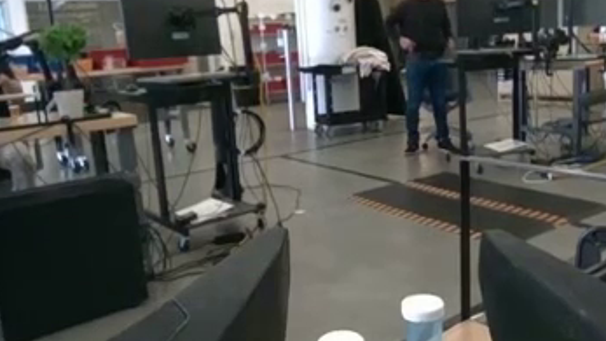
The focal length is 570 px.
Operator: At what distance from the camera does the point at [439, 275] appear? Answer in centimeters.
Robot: 229.3 centimeters
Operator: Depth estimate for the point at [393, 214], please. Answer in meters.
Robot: 3.039 meters
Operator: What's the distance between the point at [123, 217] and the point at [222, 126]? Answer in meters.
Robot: 0.802 meters
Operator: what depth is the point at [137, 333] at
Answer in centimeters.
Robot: 6.8 centimeters
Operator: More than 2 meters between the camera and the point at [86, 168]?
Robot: yes
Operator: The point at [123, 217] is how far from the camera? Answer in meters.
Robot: 2.387 meters
